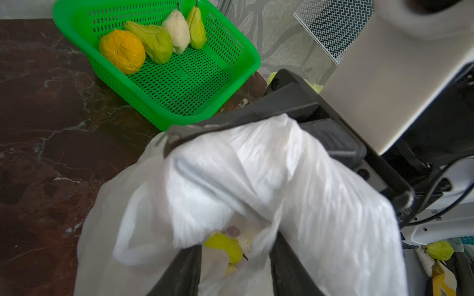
If a rail moved the gripper sideways until it reached the yellow round fruit at (120, 46), would it carry the gripper right or left in the camera image?
left
To lose sight of the yellow round fruit at (120, 46) as quickly as possible by panning, which way should the camera go, left or right?
right
